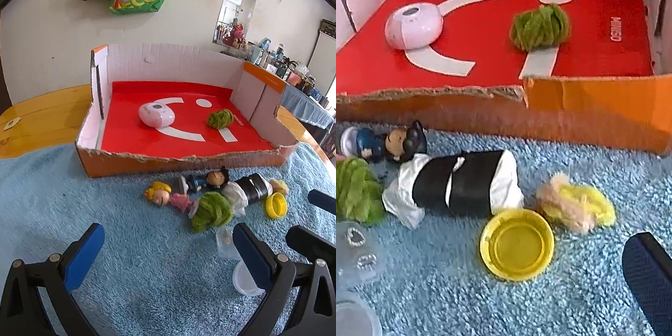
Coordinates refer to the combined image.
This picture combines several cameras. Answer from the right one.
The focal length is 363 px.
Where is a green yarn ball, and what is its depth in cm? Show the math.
Pixel: (540, 27)
Opposite edges: (535, 7), (543, 50)
Span in pixels = sqrt((543 - 535)^2 + (50 - 7)^2) = 44 px
Real span ≈ 2.9 cm
Distance = focal length * real span / span in pixels = 363 * 2.9 / 44 = 23.9 cm
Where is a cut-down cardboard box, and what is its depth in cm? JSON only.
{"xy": [610, 102], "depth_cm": 14.6}
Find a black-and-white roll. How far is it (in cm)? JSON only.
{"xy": [468, 191], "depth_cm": 15.8}
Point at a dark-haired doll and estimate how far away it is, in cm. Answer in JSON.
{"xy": [388, 143], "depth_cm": 19.2}
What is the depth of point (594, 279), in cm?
13.6
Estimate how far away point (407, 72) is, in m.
0.254
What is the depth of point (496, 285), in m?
0.144
